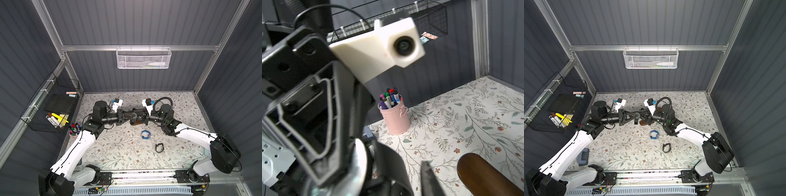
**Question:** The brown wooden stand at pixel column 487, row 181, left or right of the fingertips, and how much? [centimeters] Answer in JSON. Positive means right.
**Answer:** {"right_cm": 10.8}

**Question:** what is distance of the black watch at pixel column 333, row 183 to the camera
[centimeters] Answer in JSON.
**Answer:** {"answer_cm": 7.2}

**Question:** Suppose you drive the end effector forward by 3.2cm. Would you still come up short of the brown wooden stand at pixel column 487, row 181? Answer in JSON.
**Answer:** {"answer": true}

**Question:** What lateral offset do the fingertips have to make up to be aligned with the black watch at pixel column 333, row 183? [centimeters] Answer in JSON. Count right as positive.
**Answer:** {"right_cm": -3.8}

